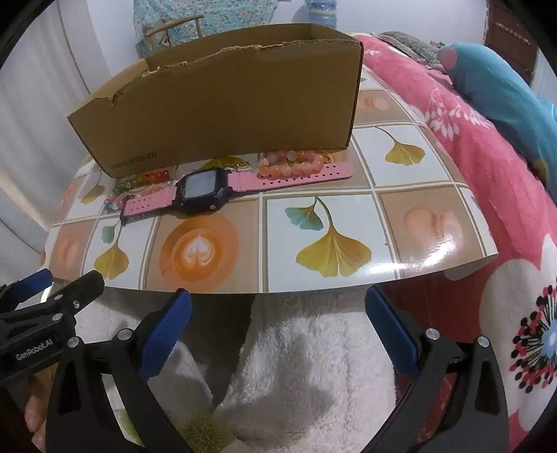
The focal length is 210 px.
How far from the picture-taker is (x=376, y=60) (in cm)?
35.9

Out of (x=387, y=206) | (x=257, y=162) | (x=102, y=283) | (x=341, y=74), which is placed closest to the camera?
(x=102, y=283)

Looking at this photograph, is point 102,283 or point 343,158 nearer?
point 102,283

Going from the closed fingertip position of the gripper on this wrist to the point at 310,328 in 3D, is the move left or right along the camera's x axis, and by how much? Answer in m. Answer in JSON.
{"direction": "right", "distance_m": 0.027}

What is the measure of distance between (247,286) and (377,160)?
0.547 feet

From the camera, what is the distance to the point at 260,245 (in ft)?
0.498

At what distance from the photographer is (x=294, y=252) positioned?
0.147 m

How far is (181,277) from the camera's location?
0.468 feet

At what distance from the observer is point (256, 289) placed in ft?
0.445

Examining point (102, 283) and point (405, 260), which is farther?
point (405, 260)

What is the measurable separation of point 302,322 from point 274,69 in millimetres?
204

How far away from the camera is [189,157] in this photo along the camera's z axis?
0.204 m

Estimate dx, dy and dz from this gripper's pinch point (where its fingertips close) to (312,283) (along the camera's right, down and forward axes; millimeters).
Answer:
(23, -2, 6)

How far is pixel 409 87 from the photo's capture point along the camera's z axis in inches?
11.00

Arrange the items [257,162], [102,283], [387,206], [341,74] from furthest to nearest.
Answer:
[257,162] > [387,206] > [341,74] > [102,283]

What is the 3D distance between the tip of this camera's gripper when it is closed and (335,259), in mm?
45

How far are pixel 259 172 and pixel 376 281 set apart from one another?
128 mm

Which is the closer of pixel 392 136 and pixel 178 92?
pixel 178 92

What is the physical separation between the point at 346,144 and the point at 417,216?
0.099m

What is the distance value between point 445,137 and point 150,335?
0.376 meters

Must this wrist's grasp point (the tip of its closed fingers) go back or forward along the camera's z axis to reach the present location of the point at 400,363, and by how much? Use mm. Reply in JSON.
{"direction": "back", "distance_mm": 66}

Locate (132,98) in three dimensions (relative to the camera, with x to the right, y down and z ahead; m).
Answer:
(-0.128, -0.119, 0.132)

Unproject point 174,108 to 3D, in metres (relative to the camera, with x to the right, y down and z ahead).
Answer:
(-0.089, -0.108, 0.151)

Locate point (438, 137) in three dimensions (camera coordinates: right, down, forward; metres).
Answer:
(0.240, -0.138, 0.226)

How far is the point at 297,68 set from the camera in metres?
0.127

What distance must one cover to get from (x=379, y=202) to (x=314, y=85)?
11.0cm

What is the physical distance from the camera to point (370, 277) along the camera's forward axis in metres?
0.133
